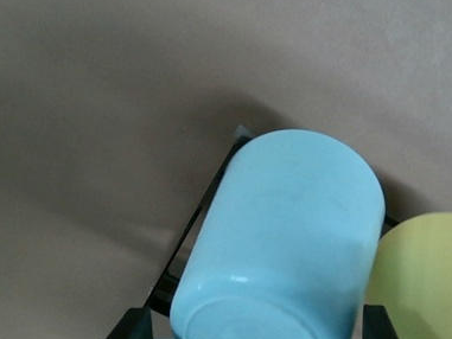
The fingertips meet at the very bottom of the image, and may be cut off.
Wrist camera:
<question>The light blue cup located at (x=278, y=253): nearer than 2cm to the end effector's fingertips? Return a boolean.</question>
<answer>False</answer>
